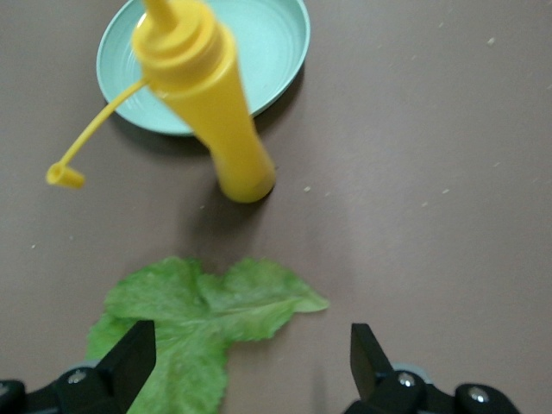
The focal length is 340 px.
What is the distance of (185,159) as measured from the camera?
29.0 centimetres

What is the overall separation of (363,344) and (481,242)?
16.2 centimetres

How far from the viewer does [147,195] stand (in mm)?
283

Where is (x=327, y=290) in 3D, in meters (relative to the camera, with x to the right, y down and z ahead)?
(0.035, 0.059, 0.239)

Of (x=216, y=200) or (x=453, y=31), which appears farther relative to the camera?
(x=453, y=31)

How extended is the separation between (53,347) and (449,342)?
0.928 ft

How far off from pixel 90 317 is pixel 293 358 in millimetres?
156

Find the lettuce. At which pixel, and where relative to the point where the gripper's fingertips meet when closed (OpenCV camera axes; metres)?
(194, 318), offset (-0.047, 0.017, 0.068)

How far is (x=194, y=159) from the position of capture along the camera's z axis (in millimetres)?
289

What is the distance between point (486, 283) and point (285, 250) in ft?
0.467

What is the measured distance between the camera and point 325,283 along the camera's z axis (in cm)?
24.1

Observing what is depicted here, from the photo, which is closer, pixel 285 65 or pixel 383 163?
pixel 383 163

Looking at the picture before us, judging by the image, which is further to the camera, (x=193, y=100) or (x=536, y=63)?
(x=536, y=63)

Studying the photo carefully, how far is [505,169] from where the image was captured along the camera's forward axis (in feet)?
0.836

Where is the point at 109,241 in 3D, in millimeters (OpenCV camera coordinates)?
(-138, 27, 272)

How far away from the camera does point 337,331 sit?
229 millimetres

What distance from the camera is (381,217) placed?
25.3 centimetres

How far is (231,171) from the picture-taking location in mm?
206
